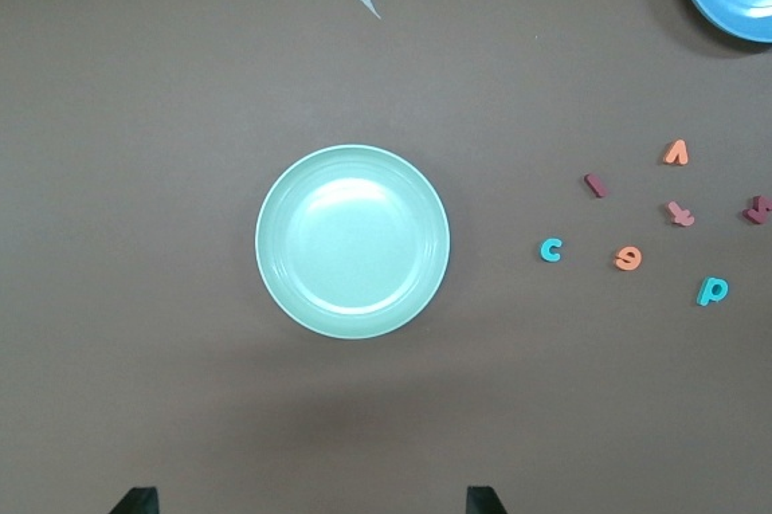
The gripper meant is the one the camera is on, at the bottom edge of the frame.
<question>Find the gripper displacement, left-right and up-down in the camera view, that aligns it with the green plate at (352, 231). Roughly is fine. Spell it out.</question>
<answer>Two centimetres right and ten centimetres up</answer>
